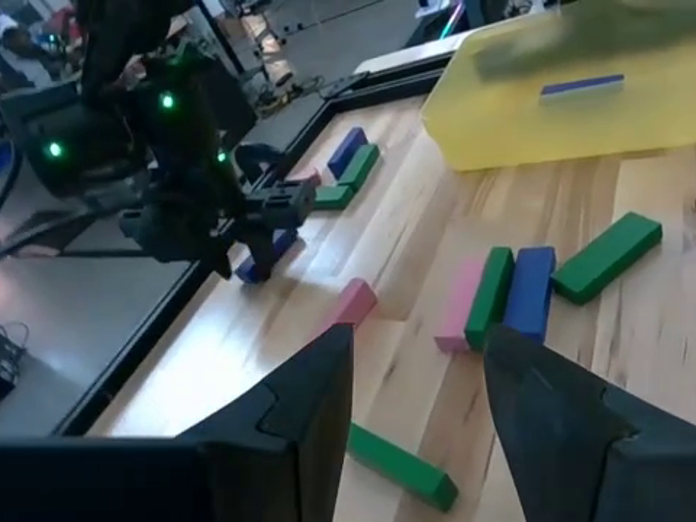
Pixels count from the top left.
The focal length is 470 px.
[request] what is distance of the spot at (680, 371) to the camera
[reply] 0.235 metres.
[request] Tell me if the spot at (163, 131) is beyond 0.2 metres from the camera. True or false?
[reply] True.
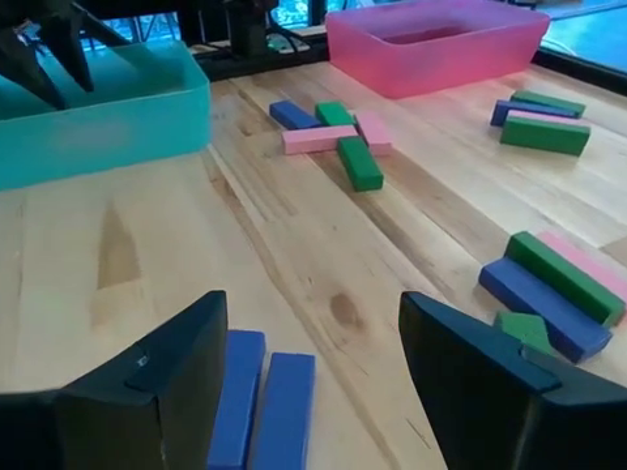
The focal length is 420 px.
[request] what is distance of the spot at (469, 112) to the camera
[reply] 0.506 metres.
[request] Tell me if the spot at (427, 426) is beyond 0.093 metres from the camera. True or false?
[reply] True.
